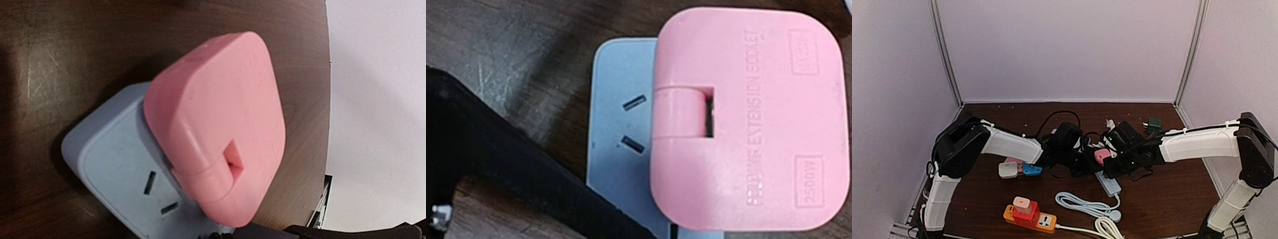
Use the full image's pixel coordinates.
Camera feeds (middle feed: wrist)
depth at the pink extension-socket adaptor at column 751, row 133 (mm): 106
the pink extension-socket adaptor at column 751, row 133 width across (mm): 56
